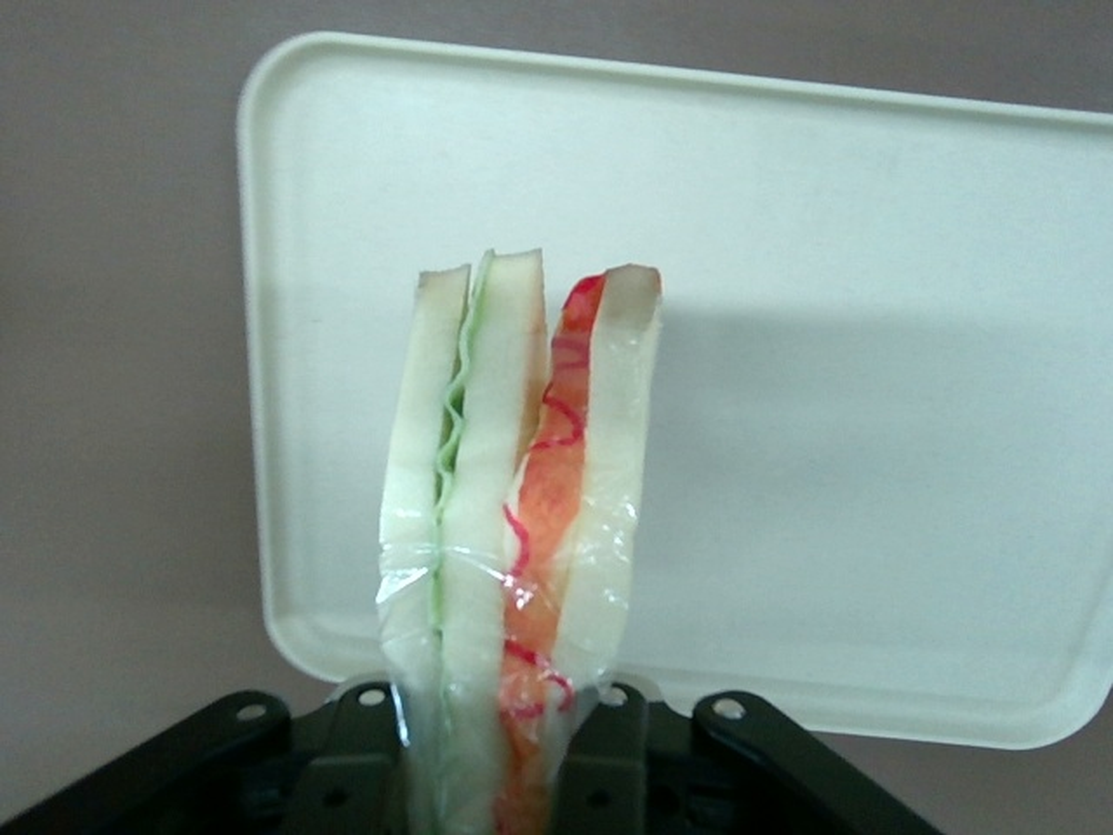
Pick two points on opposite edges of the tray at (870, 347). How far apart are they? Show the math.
Actual size ≈ 25.5 cm
Edges: (647, 678), (707, 74)
Size in pixels = sqrt((707 - 647)^2 + (678 - 74)^2) = 607 px
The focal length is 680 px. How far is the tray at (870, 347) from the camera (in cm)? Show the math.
Depth = focal length * actual size / size in pixels = 680 * 25.5 / 607 = 28.6 cm
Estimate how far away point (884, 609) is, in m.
0.302
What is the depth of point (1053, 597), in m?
0.297
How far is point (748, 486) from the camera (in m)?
0.284
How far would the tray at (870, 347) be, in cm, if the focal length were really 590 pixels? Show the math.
Depth = focal length * actual size / size in pixels = 590 * 25.5 / 607 = 24.8 cm
